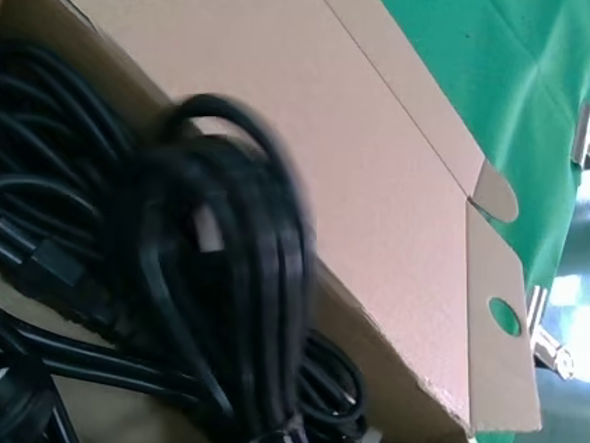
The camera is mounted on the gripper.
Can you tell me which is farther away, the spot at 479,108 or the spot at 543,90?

The spot at 543,90.

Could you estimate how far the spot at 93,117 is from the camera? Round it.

Roughly 18 centimeters.

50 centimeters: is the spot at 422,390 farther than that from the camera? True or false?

False.

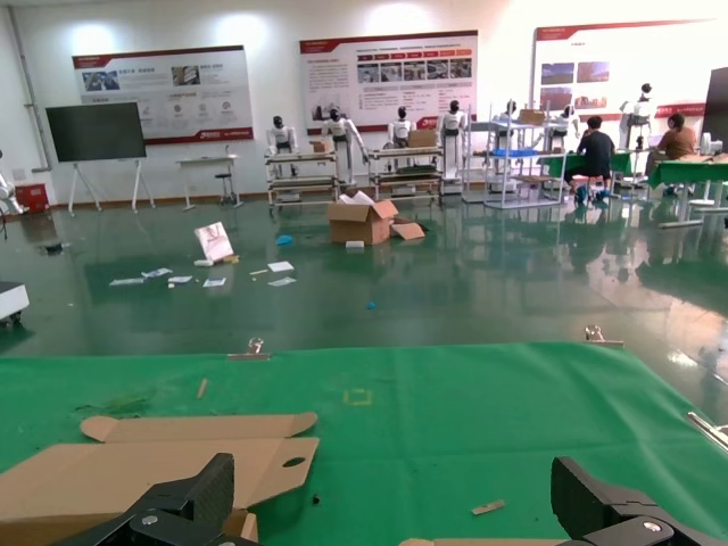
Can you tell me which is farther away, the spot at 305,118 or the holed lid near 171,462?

The spot at 305,118.

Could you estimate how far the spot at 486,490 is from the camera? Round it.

Roughly 45 centimeters.

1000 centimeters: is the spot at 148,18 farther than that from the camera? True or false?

False.

